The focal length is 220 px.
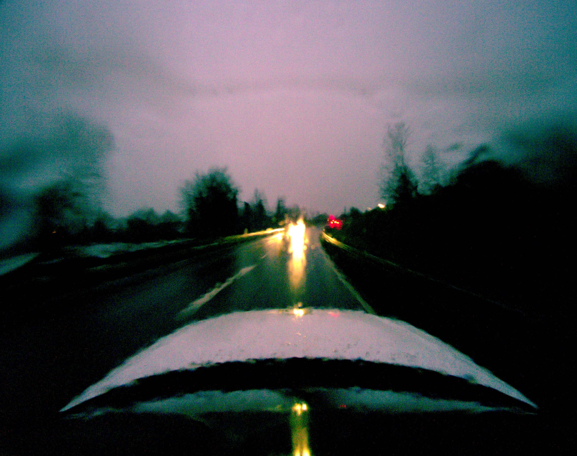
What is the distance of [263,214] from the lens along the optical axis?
3871 centimetres

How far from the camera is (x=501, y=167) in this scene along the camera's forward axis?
480 inches

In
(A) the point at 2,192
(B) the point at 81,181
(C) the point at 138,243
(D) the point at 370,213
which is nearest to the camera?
(B) the point at 81,181

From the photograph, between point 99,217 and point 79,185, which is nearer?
point 79,185

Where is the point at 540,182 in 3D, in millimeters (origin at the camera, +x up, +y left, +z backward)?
(1557, -8809, -7674)

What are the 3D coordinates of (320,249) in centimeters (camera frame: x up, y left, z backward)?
(-146, -181, -1399)

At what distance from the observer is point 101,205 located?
386 inches

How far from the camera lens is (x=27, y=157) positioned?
7.72 metres

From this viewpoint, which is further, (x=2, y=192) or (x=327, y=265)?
(x=2, y=192)

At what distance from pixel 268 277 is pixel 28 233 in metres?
22.0

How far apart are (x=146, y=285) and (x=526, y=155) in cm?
1951

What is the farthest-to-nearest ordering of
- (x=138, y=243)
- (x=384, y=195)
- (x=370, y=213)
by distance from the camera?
(x=384, y=195) > (x=370, y=213) > (x=138, y=243)

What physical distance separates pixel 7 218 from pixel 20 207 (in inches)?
58.0

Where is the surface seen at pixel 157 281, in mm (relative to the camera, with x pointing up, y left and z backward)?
(-1550, 3859, -6168)

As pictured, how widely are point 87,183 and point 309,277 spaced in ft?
34.3

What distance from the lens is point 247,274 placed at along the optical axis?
23.5ft

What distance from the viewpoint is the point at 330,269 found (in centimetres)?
787

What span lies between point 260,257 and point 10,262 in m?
20.7

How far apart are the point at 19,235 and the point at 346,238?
2786 cm

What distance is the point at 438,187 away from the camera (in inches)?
748

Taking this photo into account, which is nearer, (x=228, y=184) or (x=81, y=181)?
(x=81, y=181)

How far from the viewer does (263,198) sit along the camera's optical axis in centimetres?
3891

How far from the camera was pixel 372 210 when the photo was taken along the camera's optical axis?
29451 mm
